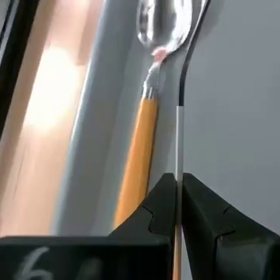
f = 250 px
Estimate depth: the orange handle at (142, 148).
158 millimeters.
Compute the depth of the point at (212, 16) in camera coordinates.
157 millimeters.
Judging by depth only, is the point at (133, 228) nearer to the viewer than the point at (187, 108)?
Yes.
